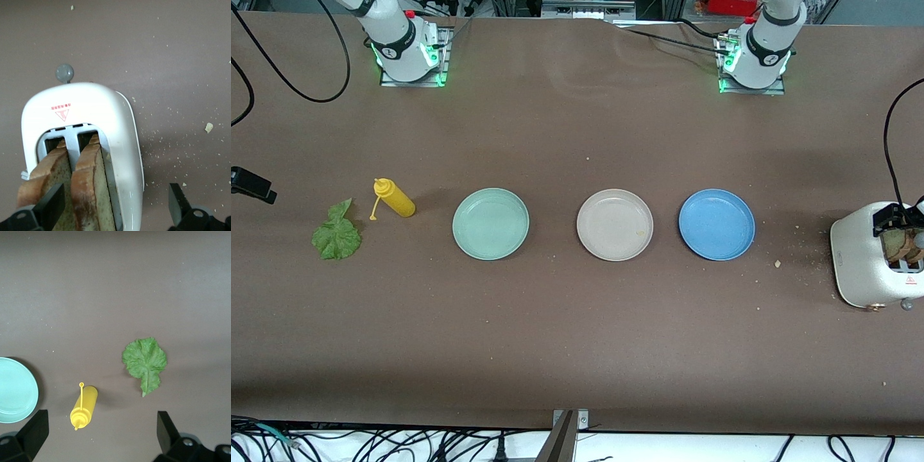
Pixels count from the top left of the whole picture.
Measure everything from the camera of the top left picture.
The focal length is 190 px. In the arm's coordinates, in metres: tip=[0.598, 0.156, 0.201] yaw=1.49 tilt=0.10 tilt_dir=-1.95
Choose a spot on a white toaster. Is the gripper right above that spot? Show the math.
White toaster: at (118, 121)
Going straight down, the gripper lands at: (124, 167)
Error right in the image ≈ -0.006 m
Error up in the image ≈ 0.055 m
Image right, in the arm's axes = (cos(yaw), sin(yaw)) = (cos(1.49), sin(1.49)) = (0.081, 0.997)
Image up, in the arm's axes = (-sin(yaw), cos(yaw)) = (-0.997, 0.081)
Move = error right × image right + error up × image up = -0.006 × (0.081, 0.997) + 0.055 × (-0.997, 0.081) = (-0.055, -0.002) m
Target = tip + move = (0.598, 0.156) + (-0.055, -0.002) = (0.543, 0.154) m
Distance to move = √((-0.055)² + (-0.002)²) = 0.055 m
Lined up (within 0.02 m)? 0.055 ≥ 0.02, so no
